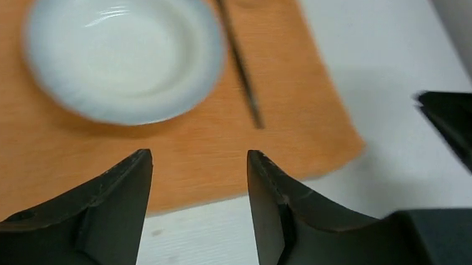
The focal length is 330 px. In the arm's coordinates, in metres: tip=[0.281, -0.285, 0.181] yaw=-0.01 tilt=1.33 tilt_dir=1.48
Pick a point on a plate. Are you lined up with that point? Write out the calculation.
Plate: pixel (123, 42)
Where the gripper would land, going straight down: (150, 211)
Gap right in the image ≈ -0.044 m
Gap up in the image ≈ 0.163 m
Image right, in the arm's axes = (cos(yaw), sin(yaw)) = (cos(-0.01), sin(-0.01)) = (1.000, -0.010)
Image up, in the arm's axes = (-sin(yaw), cos(yaw)) = (0.010, 1.000)
Move = gap right * image right + gap up * image up = -0.044 * (1.000, -0.010) + 0.163 * (0.010, 1.000) = (-0.042, 0.163) m
Target = tip + move = (0.281, -0.285) + (-0.042, 0.163) = (0.239, -0.122) m
Distance to move = sqrt((-0.042)^2 + 0.163^2) = 0.168 m
Lined up (within 0.02 m)? 0.168 >= 0.02, so no
